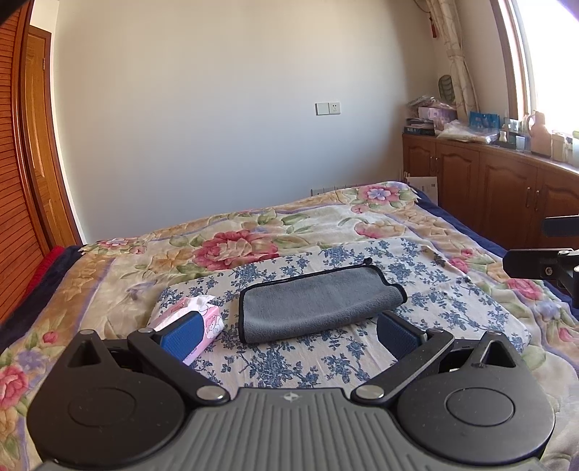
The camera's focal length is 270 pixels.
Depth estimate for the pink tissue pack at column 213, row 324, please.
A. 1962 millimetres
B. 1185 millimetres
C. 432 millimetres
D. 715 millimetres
C. 432 millimetres
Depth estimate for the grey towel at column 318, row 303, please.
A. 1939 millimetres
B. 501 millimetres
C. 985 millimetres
B. 501 millimetres
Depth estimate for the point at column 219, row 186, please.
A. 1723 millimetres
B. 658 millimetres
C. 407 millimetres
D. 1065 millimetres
A. 1723 millimetres
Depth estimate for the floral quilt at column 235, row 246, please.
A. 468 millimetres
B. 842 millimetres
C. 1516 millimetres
B. 842 millimetres
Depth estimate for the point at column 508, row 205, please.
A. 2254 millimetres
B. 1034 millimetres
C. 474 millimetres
B. 1034 millimetres
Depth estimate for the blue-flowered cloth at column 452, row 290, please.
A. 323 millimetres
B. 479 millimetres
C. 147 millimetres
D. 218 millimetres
B. 479 millimetres
